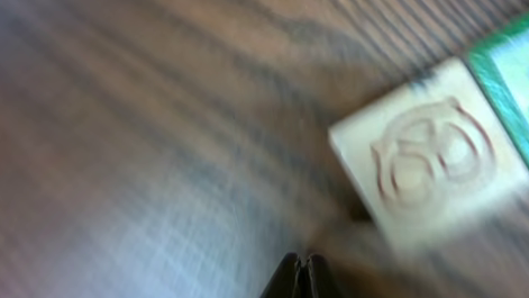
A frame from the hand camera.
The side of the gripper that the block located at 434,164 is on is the right.
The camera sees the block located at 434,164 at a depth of 3 in.
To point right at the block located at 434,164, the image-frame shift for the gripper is up.
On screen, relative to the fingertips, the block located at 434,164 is higher.
